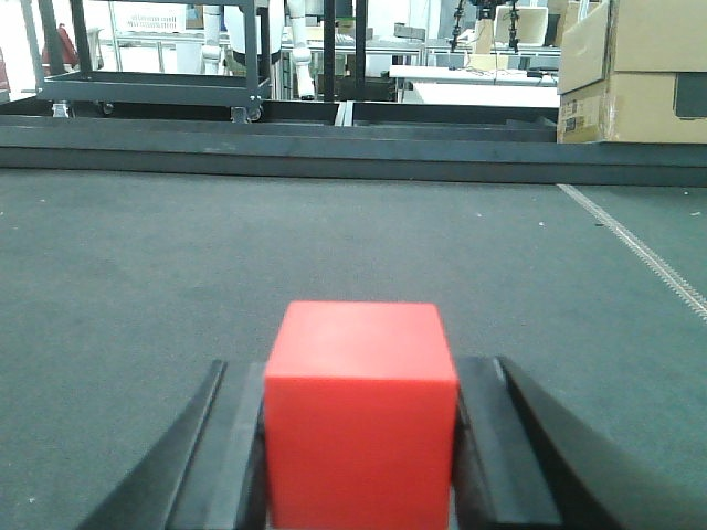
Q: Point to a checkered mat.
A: no checkered mat visible
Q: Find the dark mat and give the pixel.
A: (331, 242)
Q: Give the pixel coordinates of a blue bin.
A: not found
